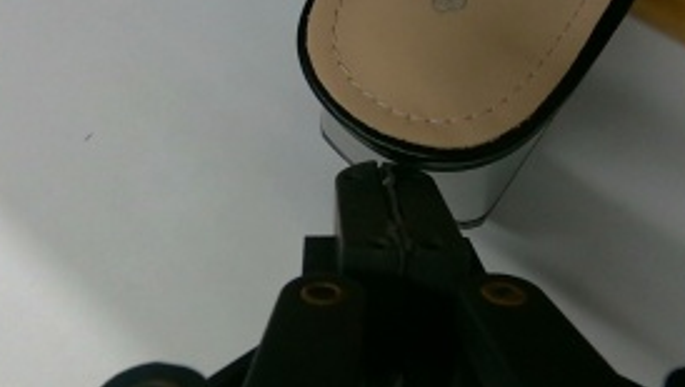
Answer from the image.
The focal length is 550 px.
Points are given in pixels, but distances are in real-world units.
Can you estimate how far the spot at 148,146 is from the spot at 326,350? Answer: 15.1 cm
Can you estimate how far the spot at 526,240 is from the spot at 651,385? Answer: 4.9 cm
Can you estimate how far the spot at 663,210 is from the spot at 116,3? Answer: 19.8 cm
distance from camera to the spot at 651,385? Answer: 15.0 cm
depth from camera for the spot at 663,210 Answer: 15.2 cm
What's the distance from my viewpoint to the spot at 116,3? Answer: 20.2 cm
How much distance separates the camera from the spot at 526,240? Answer: 16.0 cm
Quick one: depth of the spot at 148,146? Answer: 19.2 cm
